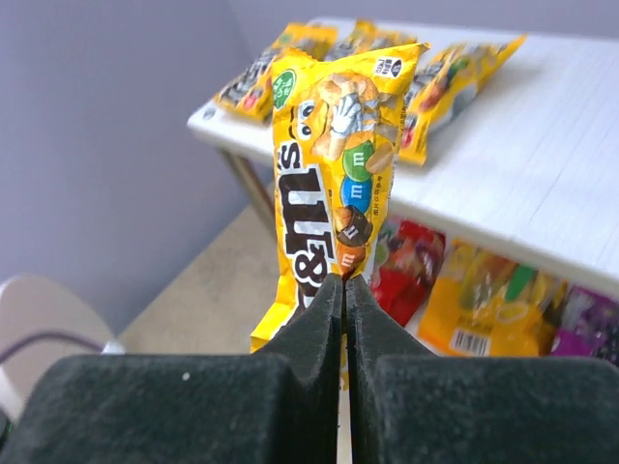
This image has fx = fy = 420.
How far does the camera sit from the spot at pixel column 193, row 196? (Unit: centimeters)
81 cm
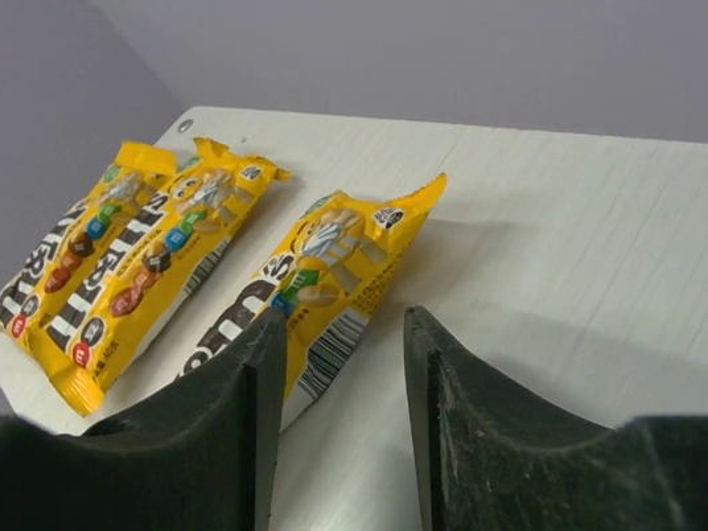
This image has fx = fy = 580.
How far does the camera sit from the spot at pixel column 632, row 181? (Unit: centimeters)
16 cm
